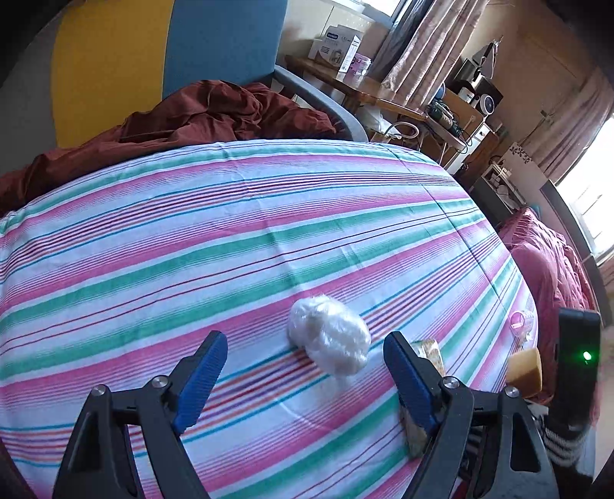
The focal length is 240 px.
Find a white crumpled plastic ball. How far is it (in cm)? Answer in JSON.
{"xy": [330, 340], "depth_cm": 15.0}
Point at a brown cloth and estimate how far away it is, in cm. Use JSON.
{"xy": [184, 119], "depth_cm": 29.6}
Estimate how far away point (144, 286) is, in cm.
15.3
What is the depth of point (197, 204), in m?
0.21
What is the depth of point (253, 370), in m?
0.15
